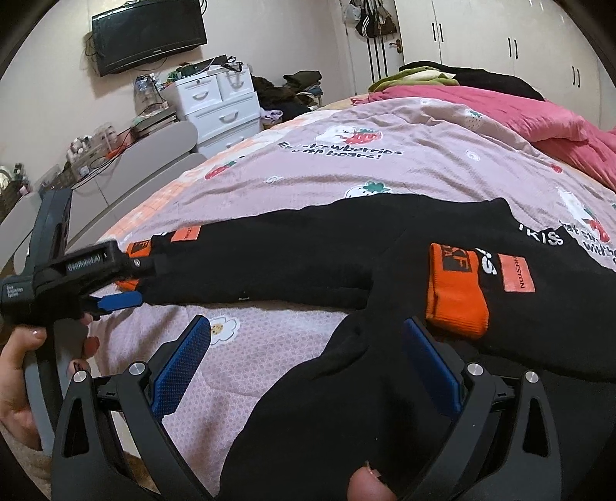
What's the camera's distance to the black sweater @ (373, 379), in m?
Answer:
Approx. 0.125 m
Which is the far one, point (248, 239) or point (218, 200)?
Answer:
Point (218, 200)
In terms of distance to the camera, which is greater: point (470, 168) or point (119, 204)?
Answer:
Point (119, 204)
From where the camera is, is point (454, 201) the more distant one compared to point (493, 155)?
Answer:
No
